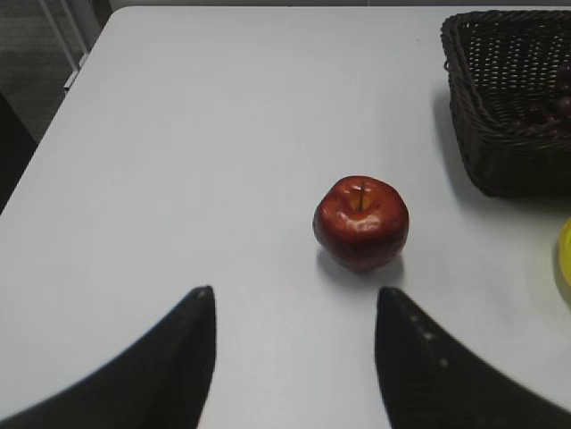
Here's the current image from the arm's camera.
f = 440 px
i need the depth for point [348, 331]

~35.3 centimetres

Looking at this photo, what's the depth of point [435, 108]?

~52.0 centimetres

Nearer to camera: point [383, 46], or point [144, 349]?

point [144, 349]

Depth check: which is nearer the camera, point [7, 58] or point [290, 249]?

point [290, 249]

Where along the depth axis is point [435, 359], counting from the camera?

~8.2 centimetres

